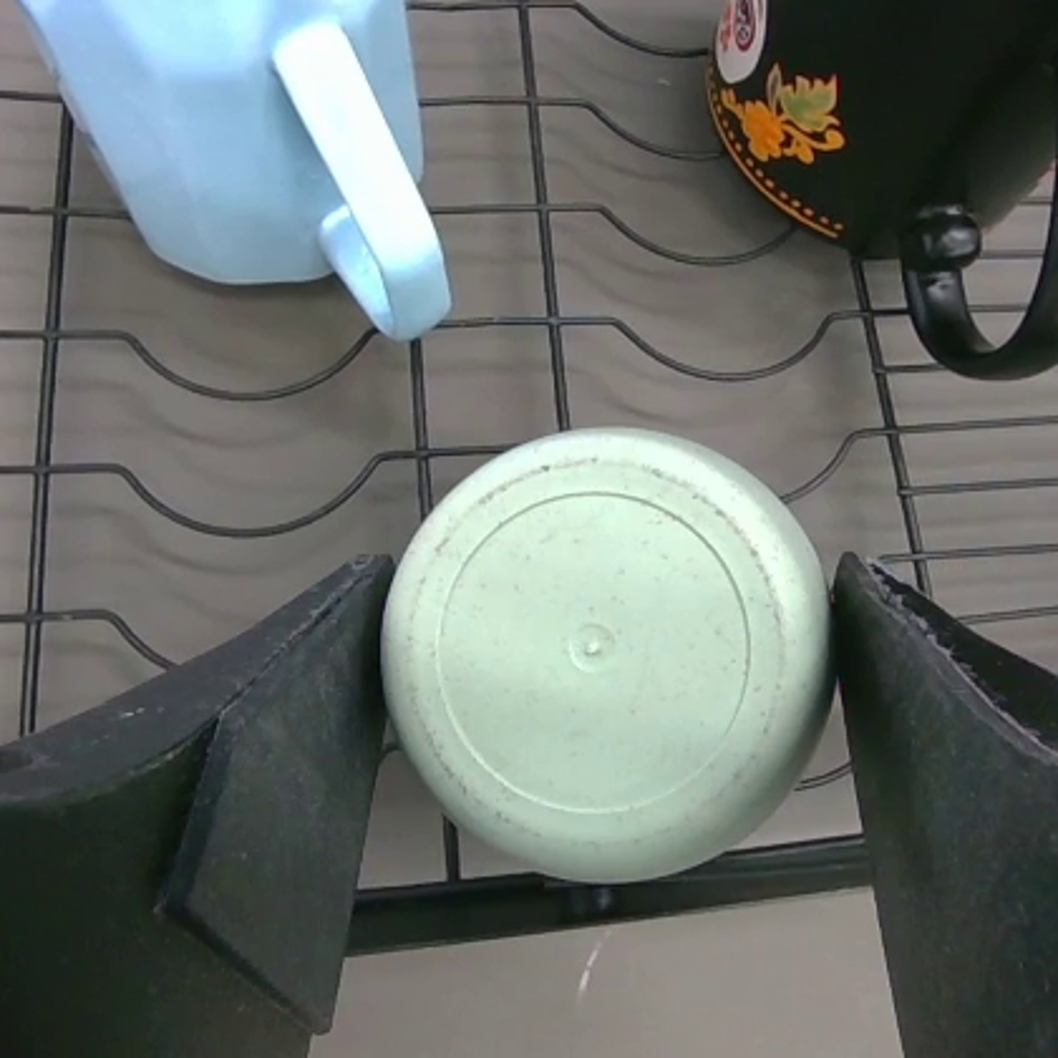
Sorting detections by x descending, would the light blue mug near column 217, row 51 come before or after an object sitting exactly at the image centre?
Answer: After
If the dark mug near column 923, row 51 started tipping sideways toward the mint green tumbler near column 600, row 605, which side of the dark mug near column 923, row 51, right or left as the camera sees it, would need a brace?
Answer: Left
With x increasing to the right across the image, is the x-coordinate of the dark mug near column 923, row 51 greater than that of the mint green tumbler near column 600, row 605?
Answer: Yes
